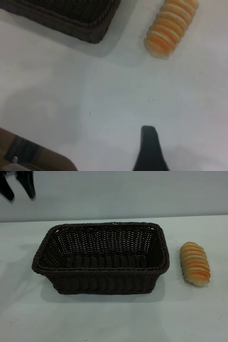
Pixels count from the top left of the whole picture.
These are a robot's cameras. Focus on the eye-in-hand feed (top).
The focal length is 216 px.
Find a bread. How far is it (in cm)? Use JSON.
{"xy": [170, 27], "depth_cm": 39.4}
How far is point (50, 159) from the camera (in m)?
0.390
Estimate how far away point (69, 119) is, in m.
0.405
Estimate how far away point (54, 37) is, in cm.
45.3
